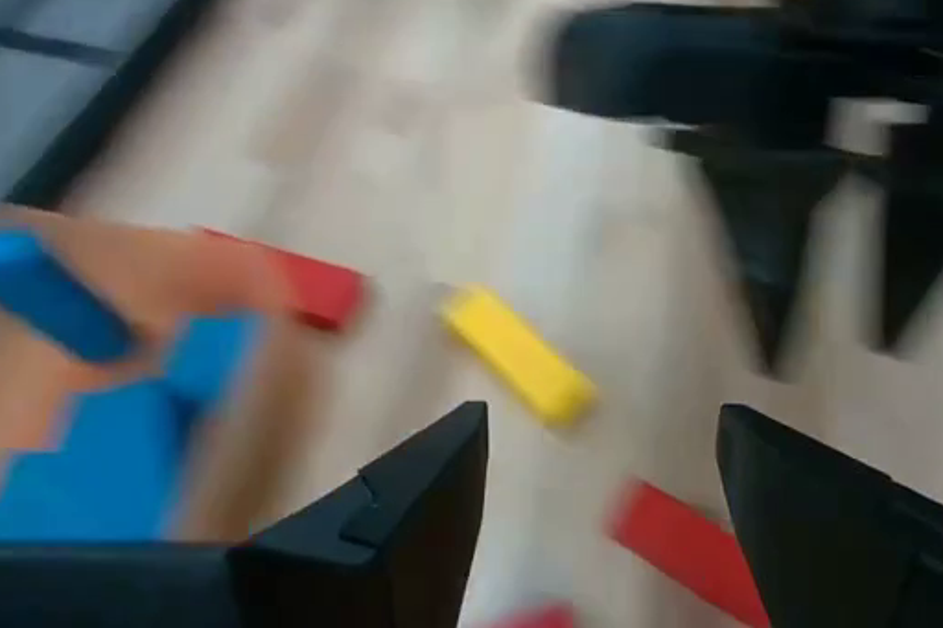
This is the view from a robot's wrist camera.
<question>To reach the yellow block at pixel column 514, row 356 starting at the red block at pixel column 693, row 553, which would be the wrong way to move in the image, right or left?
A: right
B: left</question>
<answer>A</answer>
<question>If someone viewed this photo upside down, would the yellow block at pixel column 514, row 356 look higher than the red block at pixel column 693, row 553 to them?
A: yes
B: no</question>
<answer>B</answer>
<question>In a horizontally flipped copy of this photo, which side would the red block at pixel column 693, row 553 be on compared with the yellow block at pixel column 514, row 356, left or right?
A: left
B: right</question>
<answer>A</answer>
